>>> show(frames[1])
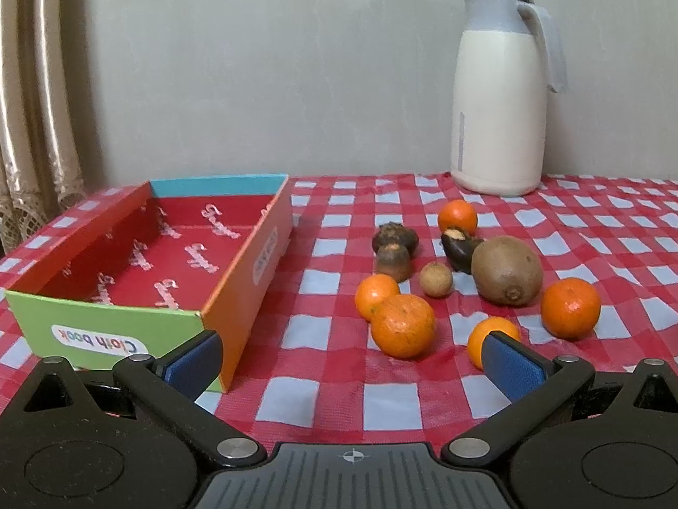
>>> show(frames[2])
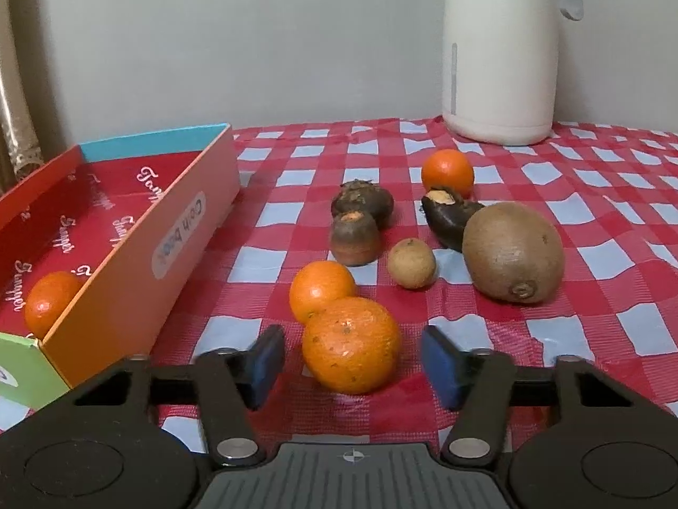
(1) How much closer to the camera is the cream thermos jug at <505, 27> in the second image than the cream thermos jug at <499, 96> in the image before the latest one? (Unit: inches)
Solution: 4.4 inches
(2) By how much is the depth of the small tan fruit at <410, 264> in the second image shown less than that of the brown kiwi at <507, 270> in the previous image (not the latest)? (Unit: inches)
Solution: 2.4 inches
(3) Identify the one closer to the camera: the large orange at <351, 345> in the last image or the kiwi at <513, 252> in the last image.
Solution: the large orange
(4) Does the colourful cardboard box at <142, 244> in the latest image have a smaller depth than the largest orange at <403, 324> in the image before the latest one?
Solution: yes
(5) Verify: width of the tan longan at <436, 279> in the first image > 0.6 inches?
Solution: yes
